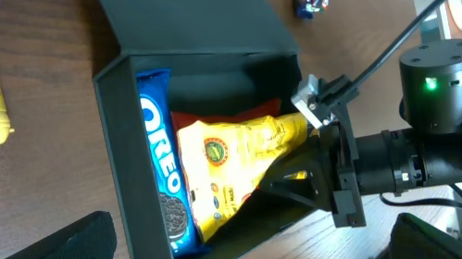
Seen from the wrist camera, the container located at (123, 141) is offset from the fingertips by 10 centimetres to the left.
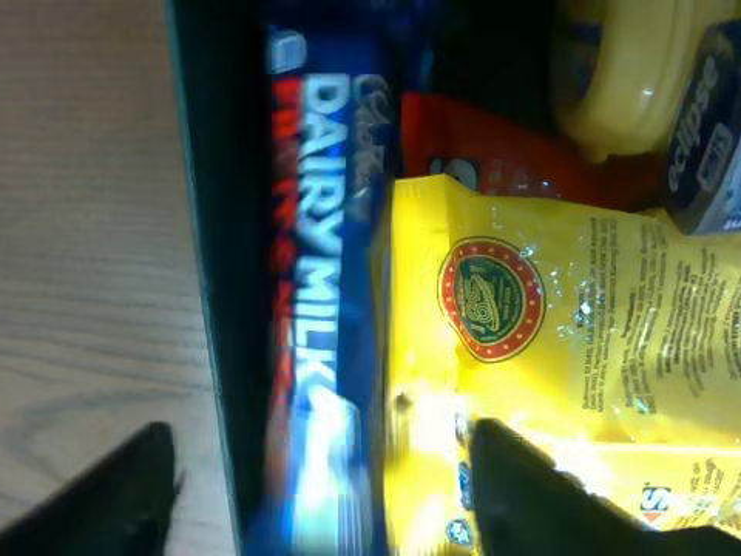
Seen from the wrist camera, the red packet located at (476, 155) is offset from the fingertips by 4 centimetres to the right.
